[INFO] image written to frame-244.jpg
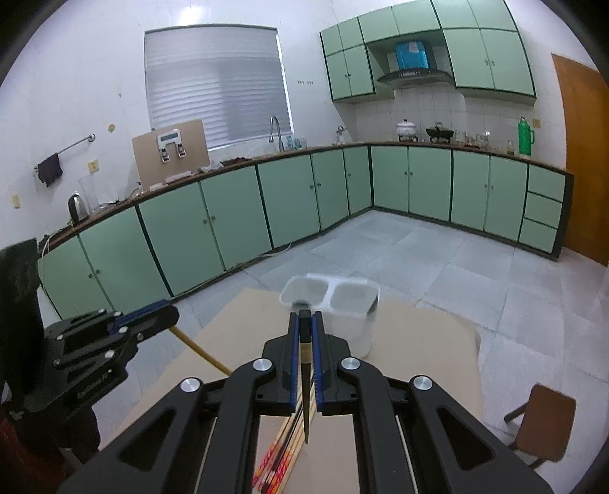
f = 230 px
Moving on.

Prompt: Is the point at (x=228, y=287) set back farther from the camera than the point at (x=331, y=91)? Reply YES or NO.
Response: NO

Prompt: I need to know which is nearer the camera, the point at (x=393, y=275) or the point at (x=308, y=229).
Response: Going with the point at (x=393, y=275).

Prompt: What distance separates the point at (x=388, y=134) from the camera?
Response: Roughly 8.2 feet.

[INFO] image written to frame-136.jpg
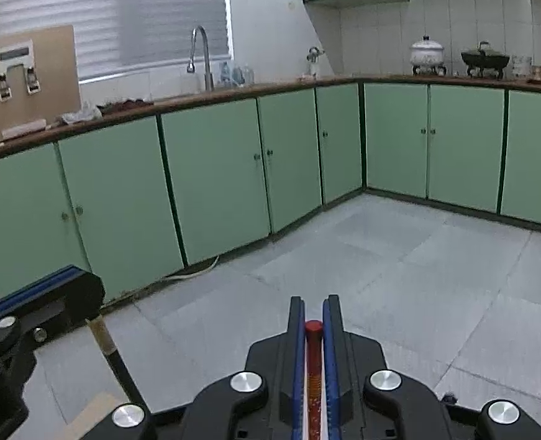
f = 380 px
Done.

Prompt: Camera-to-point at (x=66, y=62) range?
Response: Roughly 4.3 feet from the viewpoint.

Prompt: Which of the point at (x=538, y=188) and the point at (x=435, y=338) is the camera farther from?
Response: The point at (x=538, y=188) lies farther out.

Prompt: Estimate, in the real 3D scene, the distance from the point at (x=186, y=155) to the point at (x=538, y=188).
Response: Around 5.7 feet, point to point.

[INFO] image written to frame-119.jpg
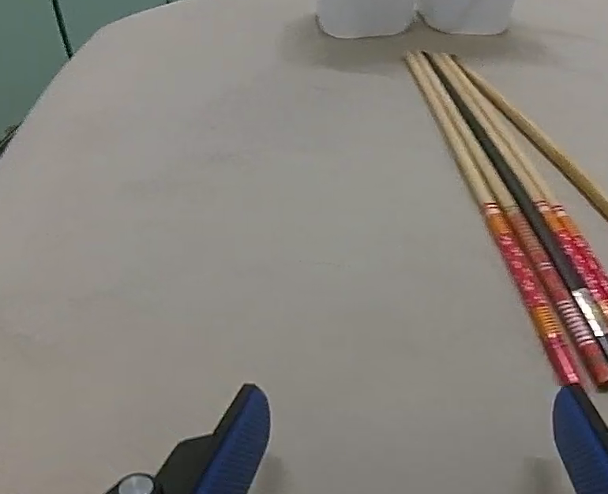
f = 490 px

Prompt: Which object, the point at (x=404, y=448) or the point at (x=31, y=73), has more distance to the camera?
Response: The point at (x=31, y=73) is deeper.

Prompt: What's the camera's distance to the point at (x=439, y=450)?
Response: Depth: 0.4 feet.

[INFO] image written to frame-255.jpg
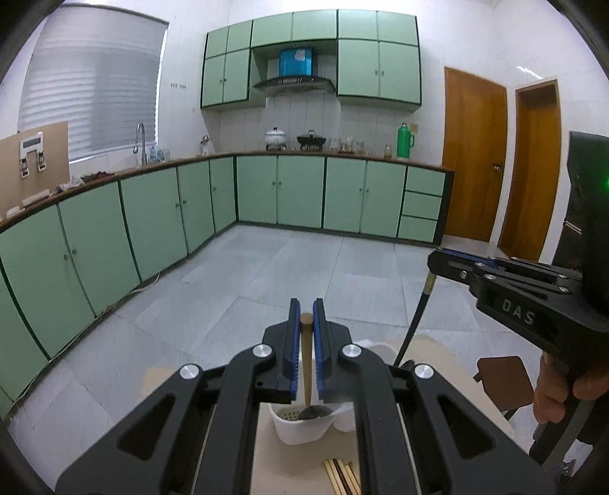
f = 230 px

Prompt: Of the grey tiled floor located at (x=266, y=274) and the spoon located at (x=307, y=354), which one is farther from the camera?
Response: It would be the grey tiled floor.

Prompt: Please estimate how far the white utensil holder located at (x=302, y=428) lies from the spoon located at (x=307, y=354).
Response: Looks like 0.4 feet.

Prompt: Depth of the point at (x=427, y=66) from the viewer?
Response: 5.7 feet.

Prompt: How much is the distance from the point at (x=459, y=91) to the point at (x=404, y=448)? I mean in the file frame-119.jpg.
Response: They're about 0.6 feet apart.

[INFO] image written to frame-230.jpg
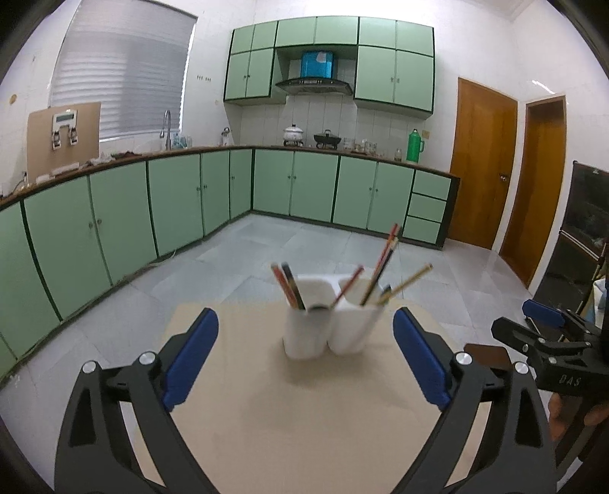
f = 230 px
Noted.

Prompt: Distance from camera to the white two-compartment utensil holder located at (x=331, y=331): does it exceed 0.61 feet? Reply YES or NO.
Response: YES

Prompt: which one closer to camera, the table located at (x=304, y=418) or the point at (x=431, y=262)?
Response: The table located at (x=304, y=418) is nearer.

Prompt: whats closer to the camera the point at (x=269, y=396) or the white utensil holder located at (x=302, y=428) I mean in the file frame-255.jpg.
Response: The nearer one is the point at (x=269, y=396).

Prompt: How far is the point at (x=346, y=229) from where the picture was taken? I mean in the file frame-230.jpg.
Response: Maybe 7.8 feet.

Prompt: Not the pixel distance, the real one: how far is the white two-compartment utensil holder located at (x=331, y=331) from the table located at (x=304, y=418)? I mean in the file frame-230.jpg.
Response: Just about 0.4 feet.

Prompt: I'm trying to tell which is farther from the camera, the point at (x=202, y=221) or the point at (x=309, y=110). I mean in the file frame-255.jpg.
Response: It's the point at (x=309, y=110).

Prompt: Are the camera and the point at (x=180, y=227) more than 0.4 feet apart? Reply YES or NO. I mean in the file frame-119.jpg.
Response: YES

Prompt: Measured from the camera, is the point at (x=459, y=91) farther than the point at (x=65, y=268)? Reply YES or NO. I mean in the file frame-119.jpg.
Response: YES

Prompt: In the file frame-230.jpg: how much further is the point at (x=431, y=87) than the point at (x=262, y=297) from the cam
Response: by 1.0 feet

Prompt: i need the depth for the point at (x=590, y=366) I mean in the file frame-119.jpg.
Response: That's 0.4 feet.

